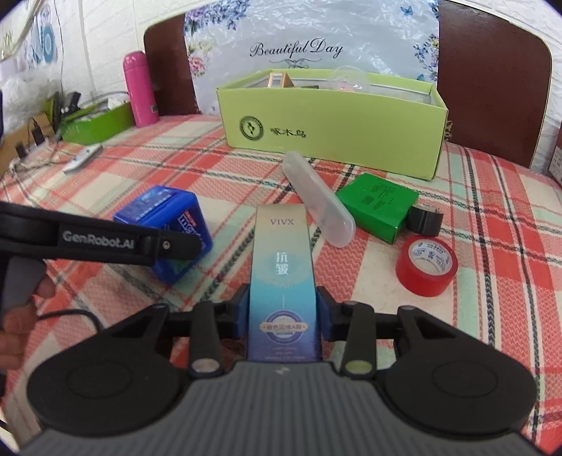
What's the camera's distance to the surface at [189, 274]? (Unit: mm) Reply in plain English.
About 194 mm from the camera.
Is a long carton visible? Yes or no?
yes
